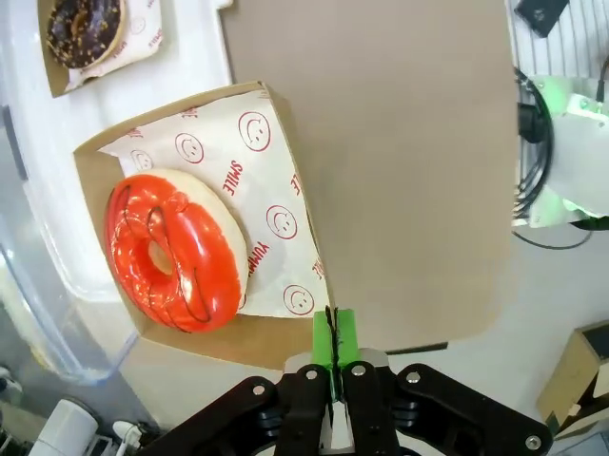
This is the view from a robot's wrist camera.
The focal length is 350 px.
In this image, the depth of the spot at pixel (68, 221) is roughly 358 millimeters.
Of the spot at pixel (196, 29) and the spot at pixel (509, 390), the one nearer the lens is the spot at pixel (196, 29).
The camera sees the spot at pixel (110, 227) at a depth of 164 millimeters.
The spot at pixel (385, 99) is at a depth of 287 millimeters.
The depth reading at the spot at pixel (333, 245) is 354 millimeters.
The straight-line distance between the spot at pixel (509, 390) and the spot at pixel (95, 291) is 2157 millimeters.
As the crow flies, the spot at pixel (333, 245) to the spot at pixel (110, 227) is 232 millimeters.
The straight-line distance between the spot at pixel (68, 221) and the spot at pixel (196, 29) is 277 millimeters.
